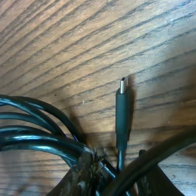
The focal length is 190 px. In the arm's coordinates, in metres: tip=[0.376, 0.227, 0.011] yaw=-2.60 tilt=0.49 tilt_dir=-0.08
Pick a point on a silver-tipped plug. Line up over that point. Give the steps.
Silver-tipped plug: at (122, 107)
Going straight down, the gripper lands at: (133, 143)
Error right in the picture ≈ -0.005 m
Error up in the picture ≈ 0.021 m
Picture right, in the arm's axes = (cos(yaw), sin(yaw)) = (cos(-2.60), sin(-2.60)) = (-0.857, -0.516)
Picture up, in the arm's axes = (-sin(yaw), cos(yaw)) = (0.516, -0.857)
Move = error right · picture right + error up · picture up = -0.005 · (-0.857, -0.516) + 0.021 · (0.516, -0.857) = (0.015, -0.015) m
Target = tip + move = (0.376, 0.227) + (0.015, -0.015) = (0.391, 0.212) m
Length of the move = √(0.015² + (-0.015)²) = 0.021 m
Lined up before moving (within 0.02 m)? 0.021 ≥ 0.02, so no
